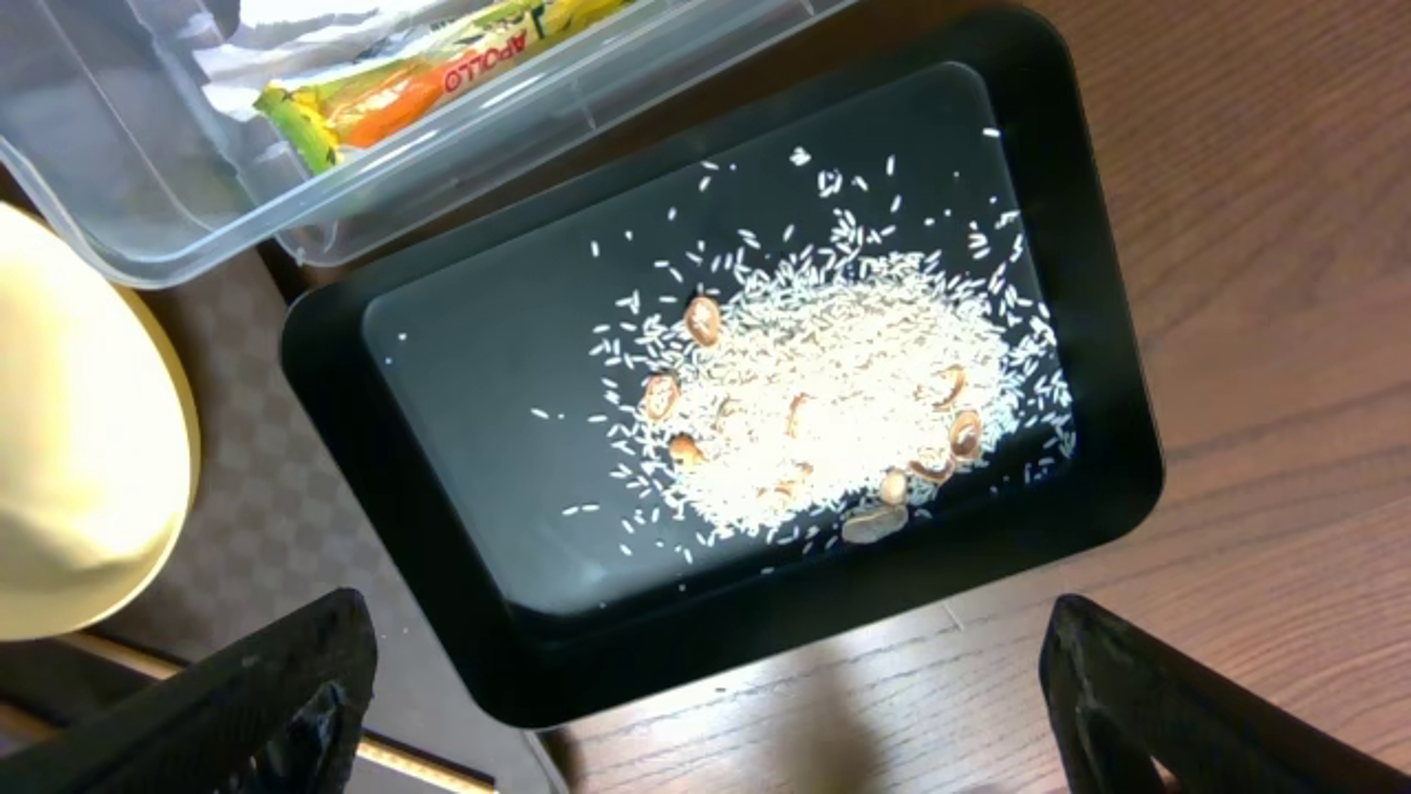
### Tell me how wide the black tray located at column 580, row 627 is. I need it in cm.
Approx. 19.4 cm

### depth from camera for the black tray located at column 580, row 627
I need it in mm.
Approx. 314 mm

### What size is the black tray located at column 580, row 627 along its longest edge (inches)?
Approx. 10.7 in

